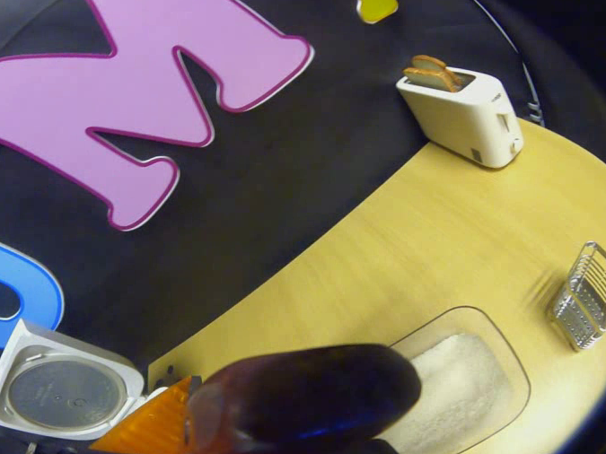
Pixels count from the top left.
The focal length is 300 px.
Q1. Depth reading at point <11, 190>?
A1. That's 19.1 cm.

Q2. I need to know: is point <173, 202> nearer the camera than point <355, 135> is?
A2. yes

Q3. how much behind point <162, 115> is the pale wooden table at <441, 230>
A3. The gap is 20.6 cm.

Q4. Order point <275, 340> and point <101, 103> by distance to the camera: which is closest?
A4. Point <101, 103> is nearer the lens.

